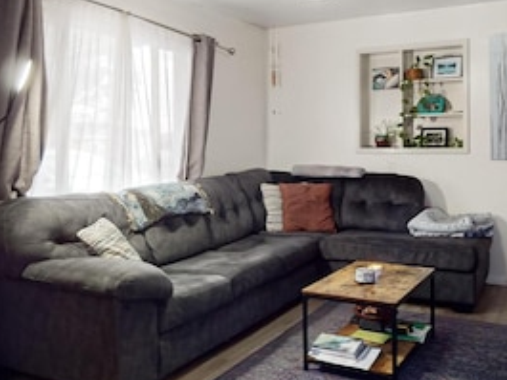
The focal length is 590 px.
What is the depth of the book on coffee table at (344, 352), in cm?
294.1
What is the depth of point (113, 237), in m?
3.197
